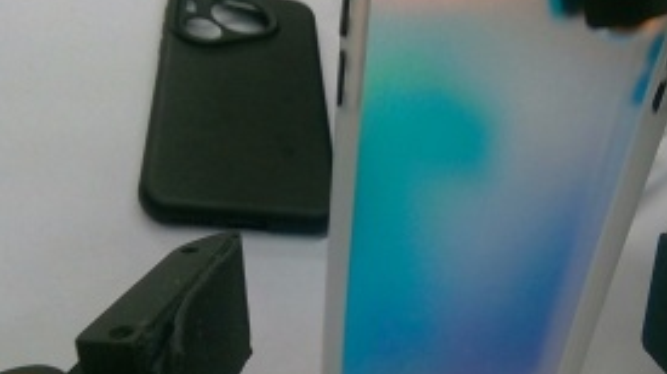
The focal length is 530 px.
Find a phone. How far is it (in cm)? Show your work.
Location: (236, 154)
Edge pixels: (153, 95), (325, 109)
Size in the image = √((325 − 153)² + (109 − 95)²) = 173 px
Real size ≈ 7.4 cm
Depth = focal length × real size ÷ size in the image = 530 × 7.4 ÷ 173 = 22.7 cm
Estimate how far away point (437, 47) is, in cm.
10.0
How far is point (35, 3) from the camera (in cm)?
24.4
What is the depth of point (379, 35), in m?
0.096
